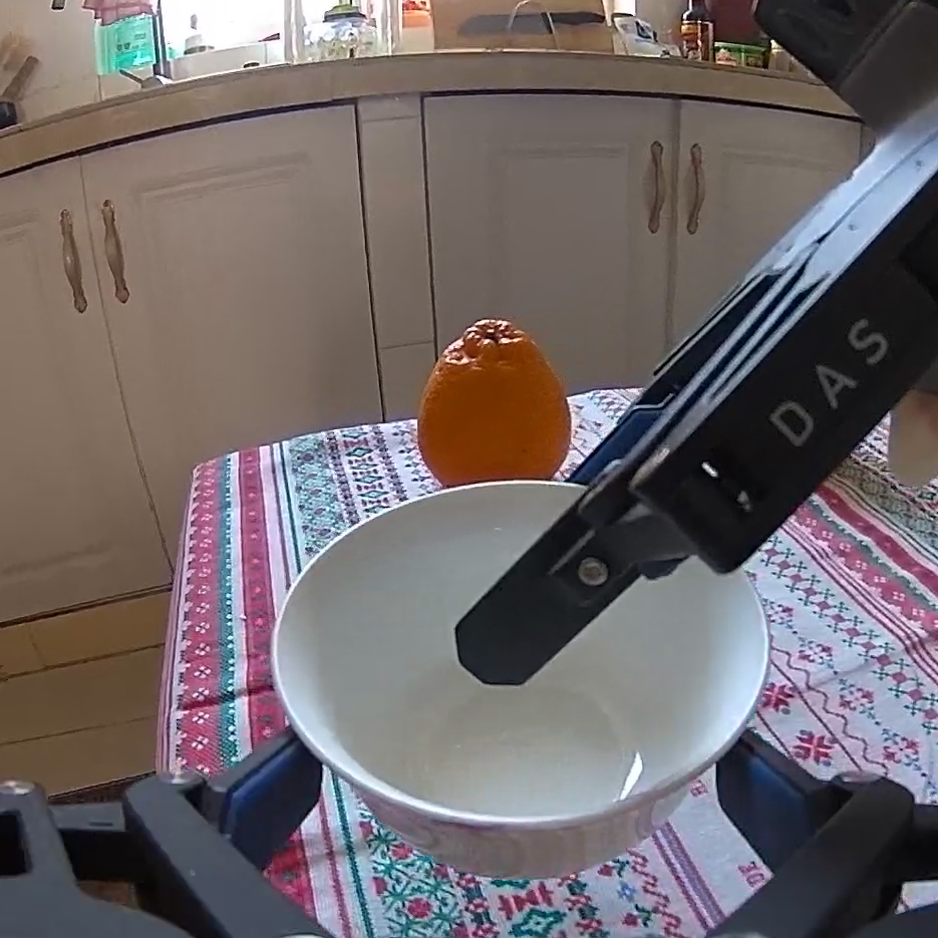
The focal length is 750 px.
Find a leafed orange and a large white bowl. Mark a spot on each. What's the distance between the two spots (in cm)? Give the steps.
Leafed orange: pixel (493, 416), depth ≈ 36.3 cm
Large white bowl: pixel (555, 773), depth ≈ 16.8 cm
Difference in the image plane ≈ 12.1 cm
Depth difference = 36.3 - 16.8 = 19.5 cm
Straight-line distance = √(difference in the image plane² + depth difference²) = √(12.1² + 19.5²) = 22.9 cm
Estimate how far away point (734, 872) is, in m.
0.21
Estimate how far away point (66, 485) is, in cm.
95.5
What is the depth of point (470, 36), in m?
1.14
